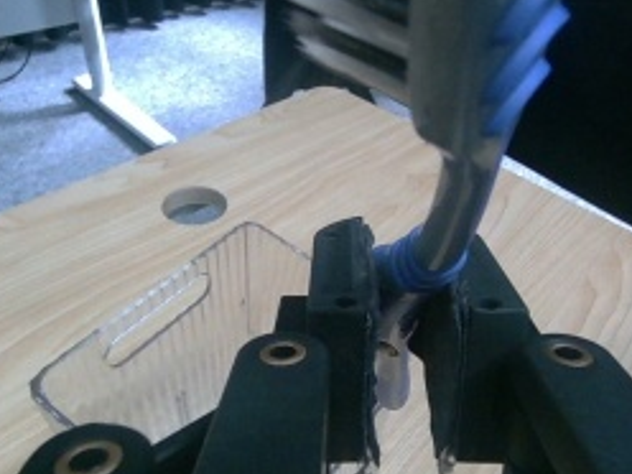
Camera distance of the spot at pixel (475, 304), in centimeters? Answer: 8.0 cm
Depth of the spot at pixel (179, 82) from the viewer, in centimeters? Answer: 197.0 cm
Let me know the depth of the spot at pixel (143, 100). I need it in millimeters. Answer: 1854 mm
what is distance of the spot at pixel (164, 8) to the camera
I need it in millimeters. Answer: 2387 mm
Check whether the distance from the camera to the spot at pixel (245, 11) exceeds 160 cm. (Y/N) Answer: Y
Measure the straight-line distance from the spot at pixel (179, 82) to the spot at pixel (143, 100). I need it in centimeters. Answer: 17.3 cm
